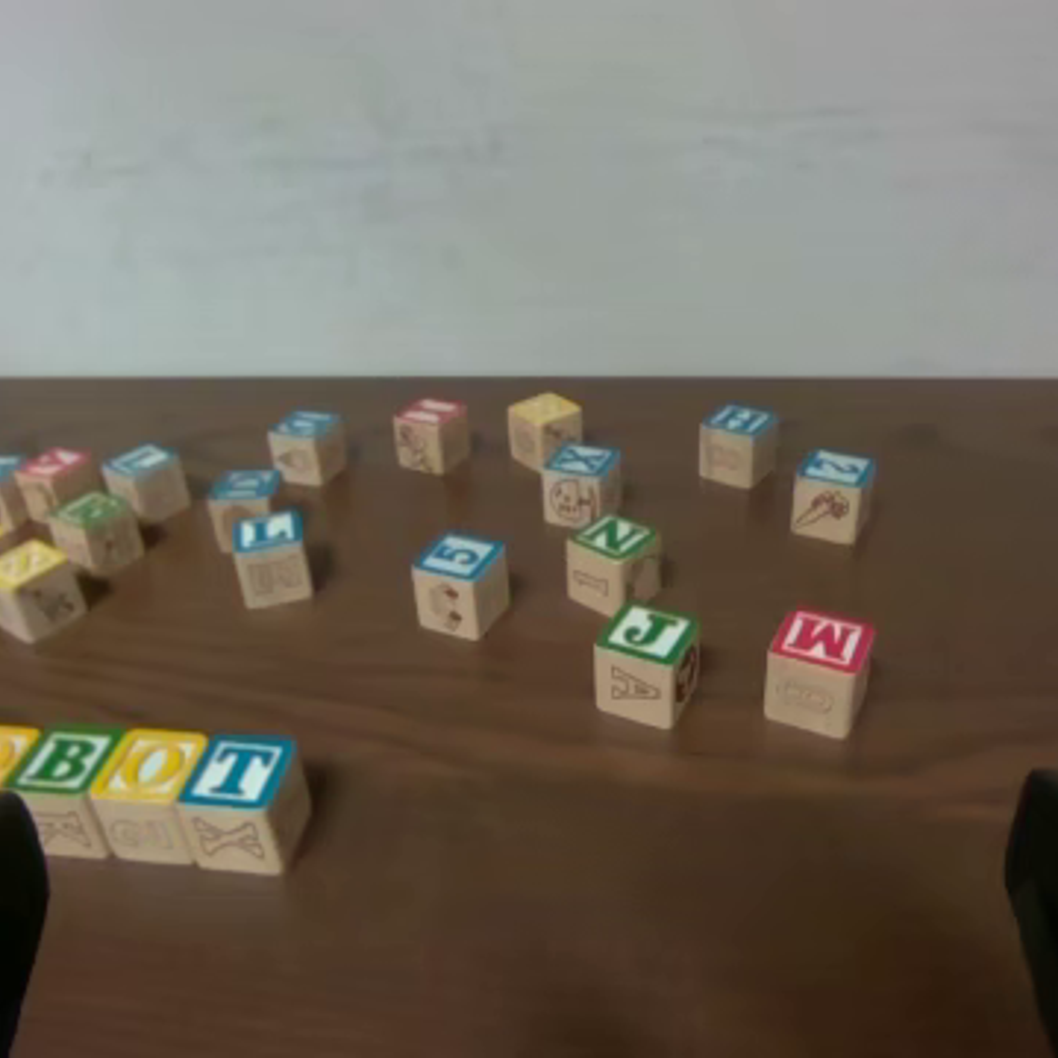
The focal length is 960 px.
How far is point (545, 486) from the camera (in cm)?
46.3
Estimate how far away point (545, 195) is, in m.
0.575
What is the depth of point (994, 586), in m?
0.405
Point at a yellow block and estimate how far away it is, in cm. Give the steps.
Location: (157, 753)
Opposite edges: (107, 765), (195, 765)
Span in the image = 195 − 107 = 88 px
True span ≈ 3.0 cm
Depth = focal length × true span ÷ span in the image = 960 × 3.0 ÷ 88 = 32.7 cm
